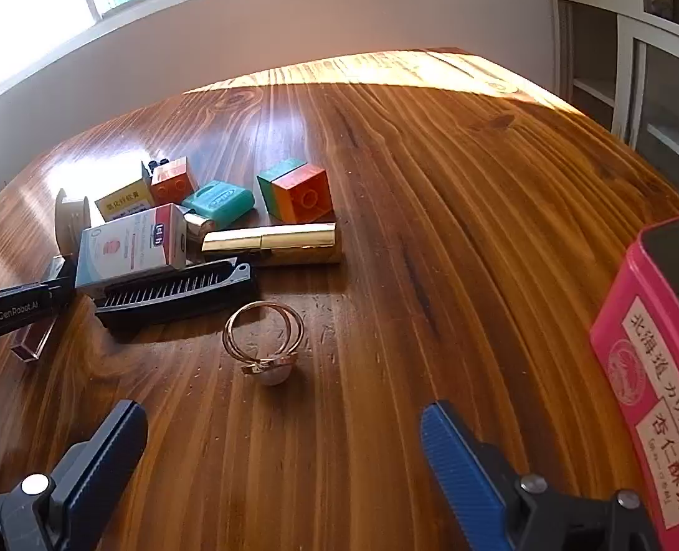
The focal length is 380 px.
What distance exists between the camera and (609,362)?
140 mm

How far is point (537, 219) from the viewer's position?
22.9 centimetres

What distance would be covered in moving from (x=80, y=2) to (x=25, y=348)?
4.817 ft

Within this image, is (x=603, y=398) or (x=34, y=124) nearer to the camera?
(x=603, y=398)

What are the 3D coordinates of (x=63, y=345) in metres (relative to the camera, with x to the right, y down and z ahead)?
(-0.178, 0.044, 0.199)

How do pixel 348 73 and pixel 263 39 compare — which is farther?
pixel 263 39

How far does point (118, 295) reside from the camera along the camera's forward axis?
0.679ft

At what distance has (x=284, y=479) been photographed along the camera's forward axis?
133 mm

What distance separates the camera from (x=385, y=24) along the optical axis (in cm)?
105.4

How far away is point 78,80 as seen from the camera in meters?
1.020

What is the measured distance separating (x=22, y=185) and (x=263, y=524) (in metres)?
0.733

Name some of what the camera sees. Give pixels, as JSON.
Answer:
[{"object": "pink tin", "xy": [664, 435]}]

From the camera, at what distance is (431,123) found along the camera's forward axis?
35.9 cm

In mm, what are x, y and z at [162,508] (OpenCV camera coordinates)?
(-70, 95, 124)

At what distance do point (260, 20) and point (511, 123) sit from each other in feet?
3.351

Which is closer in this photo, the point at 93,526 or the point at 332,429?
the point at 93,526

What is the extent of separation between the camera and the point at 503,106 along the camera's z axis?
1.268 feet

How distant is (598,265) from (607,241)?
0.029 metres
